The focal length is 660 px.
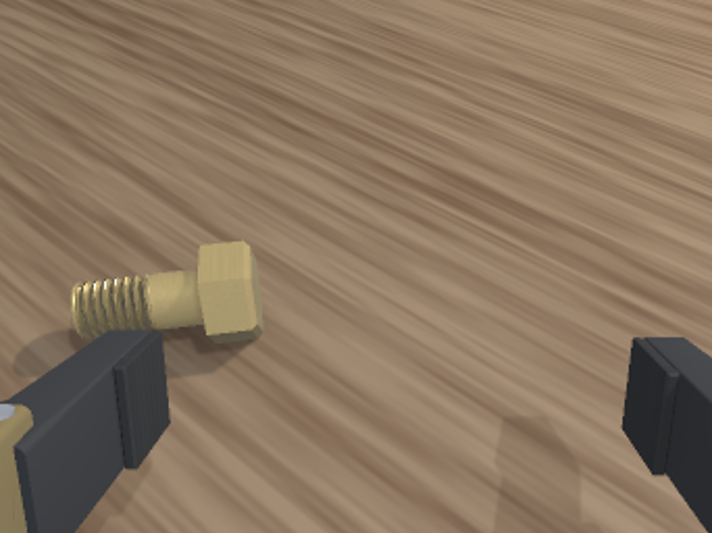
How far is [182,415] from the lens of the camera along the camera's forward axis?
0.571 ft

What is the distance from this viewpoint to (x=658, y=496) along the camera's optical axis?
0.150 meters

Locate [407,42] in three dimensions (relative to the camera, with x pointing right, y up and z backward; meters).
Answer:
(0.025, 0.106, -0.316)

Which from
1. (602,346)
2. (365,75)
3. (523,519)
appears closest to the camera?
(523,519)

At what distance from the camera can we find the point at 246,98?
0.285 m

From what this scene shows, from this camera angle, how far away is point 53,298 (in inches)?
8.13

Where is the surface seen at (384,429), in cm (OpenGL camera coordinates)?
(0.7, -4.2, -16.7)

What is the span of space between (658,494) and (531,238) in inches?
3.64

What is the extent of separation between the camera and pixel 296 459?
0.163 metres

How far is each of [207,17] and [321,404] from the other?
24.1 centimetres

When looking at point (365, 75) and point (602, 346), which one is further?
point (365, 75)

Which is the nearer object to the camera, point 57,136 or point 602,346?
point 602,346

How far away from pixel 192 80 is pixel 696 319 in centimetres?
22.5

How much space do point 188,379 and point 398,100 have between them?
0.154 metres

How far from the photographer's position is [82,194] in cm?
24.2

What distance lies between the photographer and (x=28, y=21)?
0.343m

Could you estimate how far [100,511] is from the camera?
15.6cm

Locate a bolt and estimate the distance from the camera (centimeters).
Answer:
[178,298], 17.9 centimeters
